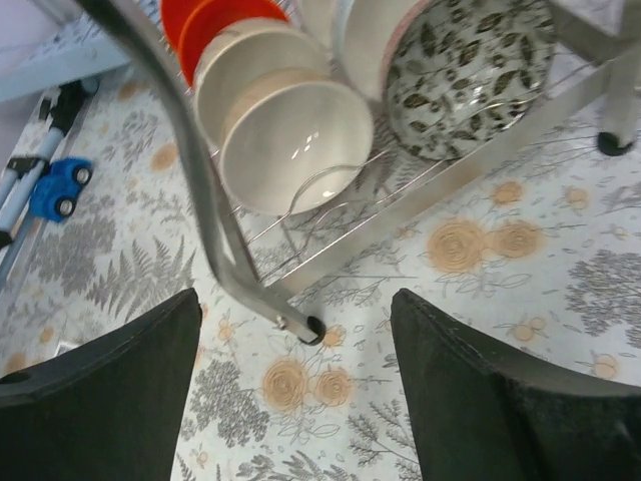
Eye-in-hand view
the white bowl near (302, 134) offset from gripper (L/R):
0.5 cm right
forward reach from the fingertips to the white bowl near (302, 134):
19.4 cm
